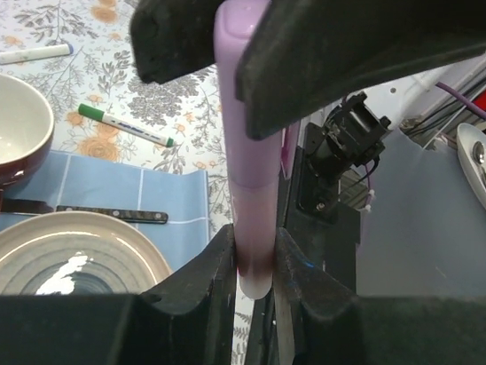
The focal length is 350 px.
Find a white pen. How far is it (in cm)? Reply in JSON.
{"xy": [63, 50], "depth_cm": 47.2}
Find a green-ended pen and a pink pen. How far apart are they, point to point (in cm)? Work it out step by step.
Green-ended pen: at (89, 112), depth ≈ 43.5 cm
Pink pen: at (254, 161), depth ≈ 8.8 cm
Gap across the image ≈ 23.1 cm
Depth gap = 43.5 - 8.8 = 34.7 cm
Straight-line distance = sqrt(gap across the image^2 + depth gap^2) = sqrt(23.1^2 + 34.7^2) = 41.7 cm
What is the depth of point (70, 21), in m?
0.517
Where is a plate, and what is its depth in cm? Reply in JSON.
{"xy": [58, 252], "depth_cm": 33.0}
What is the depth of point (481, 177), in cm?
79.4
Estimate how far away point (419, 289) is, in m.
0.538
